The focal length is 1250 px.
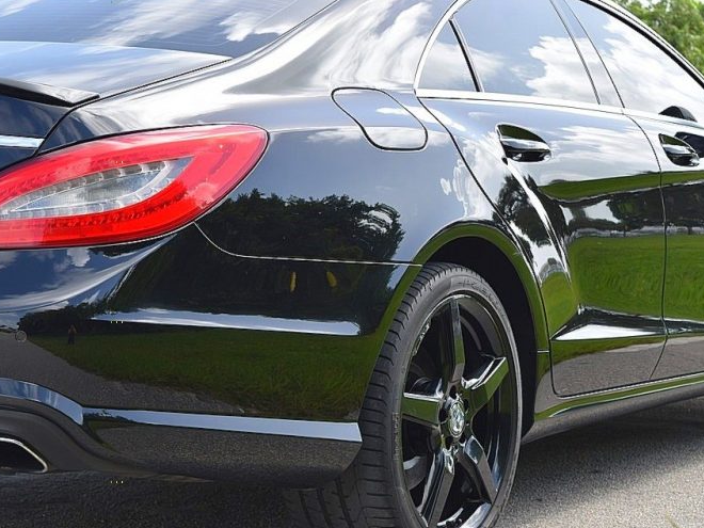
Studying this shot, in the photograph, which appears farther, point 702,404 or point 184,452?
point 702,404

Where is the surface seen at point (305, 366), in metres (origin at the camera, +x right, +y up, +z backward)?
(-0.10, -0.21, -2.61)

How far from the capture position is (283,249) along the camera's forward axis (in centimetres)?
258

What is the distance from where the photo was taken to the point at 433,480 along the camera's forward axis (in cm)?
310

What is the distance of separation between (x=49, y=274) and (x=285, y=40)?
36.1 inches

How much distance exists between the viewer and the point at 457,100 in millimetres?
3274

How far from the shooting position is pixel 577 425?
12.2ft

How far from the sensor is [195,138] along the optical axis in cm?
252

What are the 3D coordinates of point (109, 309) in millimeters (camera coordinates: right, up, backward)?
(-463, -88, -2371)

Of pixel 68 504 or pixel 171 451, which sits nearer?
pixel 171 451

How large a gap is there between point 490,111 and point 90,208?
1.33 metres

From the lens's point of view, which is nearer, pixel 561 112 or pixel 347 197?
pixel 347 197

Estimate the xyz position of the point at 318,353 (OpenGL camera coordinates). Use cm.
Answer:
(-7, -19, -263)

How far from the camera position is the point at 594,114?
388 cm

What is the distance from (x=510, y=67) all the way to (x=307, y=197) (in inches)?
49.6

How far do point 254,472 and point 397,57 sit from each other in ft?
3.84

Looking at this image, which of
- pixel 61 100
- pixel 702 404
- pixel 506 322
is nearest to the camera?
pixel 61 100

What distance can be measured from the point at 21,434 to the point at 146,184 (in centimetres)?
54

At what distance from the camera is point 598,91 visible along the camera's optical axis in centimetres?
406

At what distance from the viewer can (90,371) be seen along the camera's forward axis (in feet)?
7.80

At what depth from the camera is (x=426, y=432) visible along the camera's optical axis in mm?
3088

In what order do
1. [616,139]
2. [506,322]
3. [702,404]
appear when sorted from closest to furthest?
[506,322] < [616,139] < [702,404]

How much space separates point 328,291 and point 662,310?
5.82ft
